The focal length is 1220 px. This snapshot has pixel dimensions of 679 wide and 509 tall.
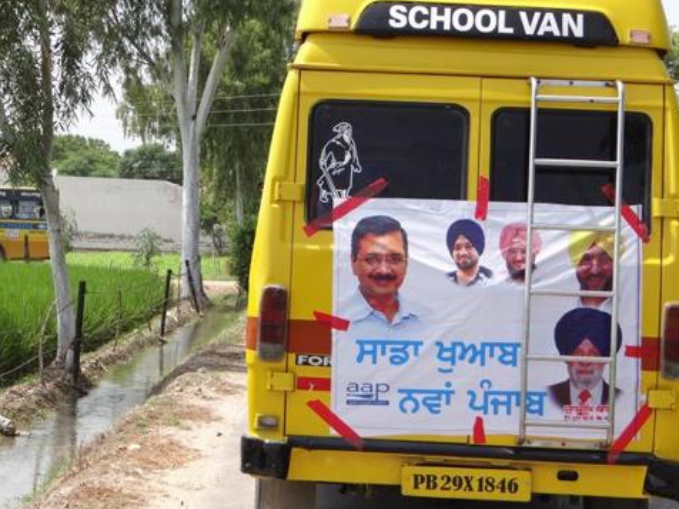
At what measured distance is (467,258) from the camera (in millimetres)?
6342

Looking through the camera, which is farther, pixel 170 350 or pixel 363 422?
pixel 170 350

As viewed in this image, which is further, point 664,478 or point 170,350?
point 170,350

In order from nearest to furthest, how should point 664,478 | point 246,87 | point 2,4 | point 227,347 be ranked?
point 664,478 → point 2,4 → point 227,347 → point 246,87

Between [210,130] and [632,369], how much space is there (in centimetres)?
4233

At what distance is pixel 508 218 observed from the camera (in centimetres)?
637

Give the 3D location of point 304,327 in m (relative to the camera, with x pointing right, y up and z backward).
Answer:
(-0.18, -0.38, -6.36)

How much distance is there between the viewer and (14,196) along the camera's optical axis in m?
45.3

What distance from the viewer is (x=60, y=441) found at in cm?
1274

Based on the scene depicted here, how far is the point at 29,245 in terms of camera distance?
45.6 m

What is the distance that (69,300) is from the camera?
55.3 feet

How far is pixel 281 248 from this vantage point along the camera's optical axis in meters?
6.37

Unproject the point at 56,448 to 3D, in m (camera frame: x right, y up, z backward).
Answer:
(-2.86, -1.96, -12.32)

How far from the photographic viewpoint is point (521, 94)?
6.48 m

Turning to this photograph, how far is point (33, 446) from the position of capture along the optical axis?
40.4ft

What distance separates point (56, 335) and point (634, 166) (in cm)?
1252

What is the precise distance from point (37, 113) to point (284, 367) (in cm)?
983

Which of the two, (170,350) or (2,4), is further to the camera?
(170,350)

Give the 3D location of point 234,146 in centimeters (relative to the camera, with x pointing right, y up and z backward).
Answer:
(-413, 427, -4811)

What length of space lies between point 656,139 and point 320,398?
7.29ft

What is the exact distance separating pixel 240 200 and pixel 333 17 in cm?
4234

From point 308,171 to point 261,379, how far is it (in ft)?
3.67

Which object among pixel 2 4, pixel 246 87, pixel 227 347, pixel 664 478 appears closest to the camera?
pixel 664 478
